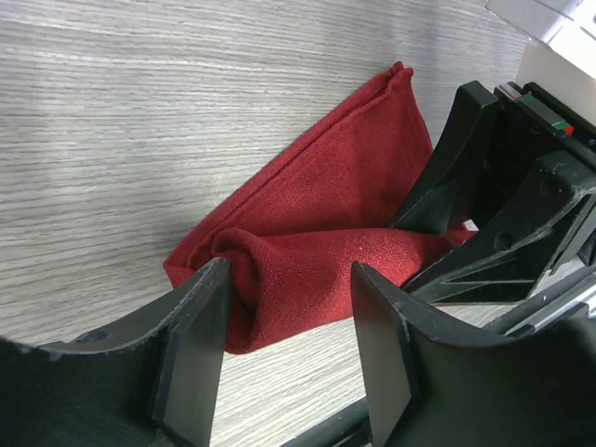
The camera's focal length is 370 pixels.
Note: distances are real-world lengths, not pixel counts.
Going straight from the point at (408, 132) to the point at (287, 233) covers 11.9 cm.
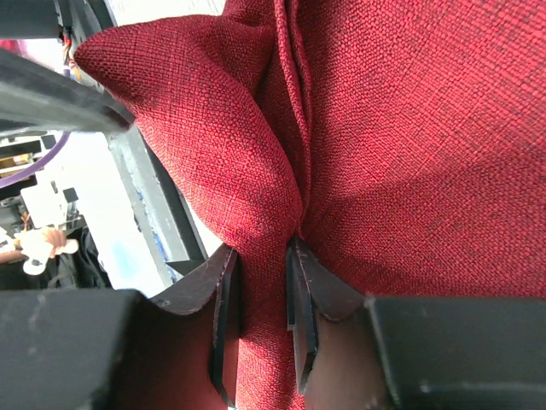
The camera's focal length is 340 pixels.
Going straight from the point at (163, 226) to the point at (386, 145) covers 24.9 cm.
